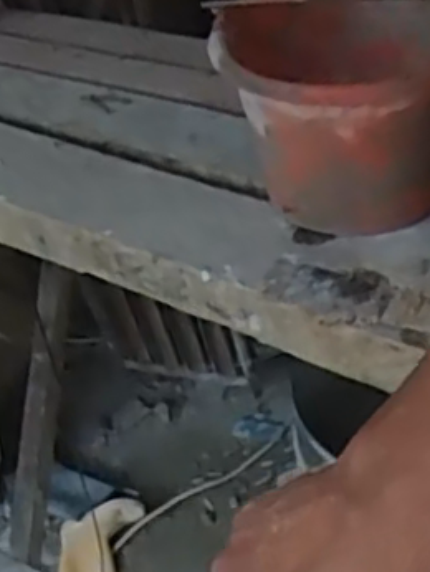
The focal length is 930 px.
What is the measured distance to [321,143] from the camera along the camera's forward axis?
2.367 feet

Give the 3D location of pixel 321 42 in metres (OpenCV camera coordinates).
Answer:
(0.094, -0.213, 0.823)

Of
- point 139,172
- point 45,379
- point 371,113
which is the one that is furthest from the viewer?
point 45,379

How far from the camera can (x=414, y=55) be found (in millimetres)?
832

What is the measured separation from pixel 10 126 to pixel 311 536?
0.82 m

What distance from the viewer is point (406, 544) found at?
0.31m

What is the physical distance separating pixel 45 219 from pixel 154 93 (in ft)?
0.88

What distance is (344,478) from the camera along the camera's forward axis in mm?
331

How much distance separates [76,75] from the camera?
115.9cm

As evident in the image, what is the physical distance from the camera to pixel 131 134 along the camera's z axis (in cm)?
100.9

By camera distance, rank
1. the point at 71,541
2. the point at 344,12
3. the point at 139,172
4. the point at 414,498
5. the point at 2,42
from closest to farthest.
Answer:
the point at 414,498
the point at 344,12
the point at 139,172
the point at 2,42
the point at 71,541

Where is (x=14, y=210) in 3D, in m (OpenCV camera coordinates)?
(-0.196, -0.073, 0.911)

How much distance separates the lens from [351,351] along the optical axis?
0.74 meters

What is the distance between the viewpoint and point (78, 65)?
3.866 ft

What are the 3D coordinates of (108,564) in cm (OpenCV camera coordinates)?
(-32.4, 84.7, 279.1)

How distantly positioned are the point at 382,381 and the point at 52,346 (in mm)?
1310

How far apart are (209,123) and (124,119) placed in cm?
9.7

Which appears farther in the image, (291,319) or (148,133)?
(148,133)

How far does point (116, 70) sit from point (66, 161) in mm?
213

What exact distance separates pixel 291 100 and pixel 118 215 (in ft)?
0.82

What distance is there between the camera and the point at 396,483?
1.027 feet

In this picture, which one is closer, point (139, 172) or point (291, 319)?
point (291, 319)
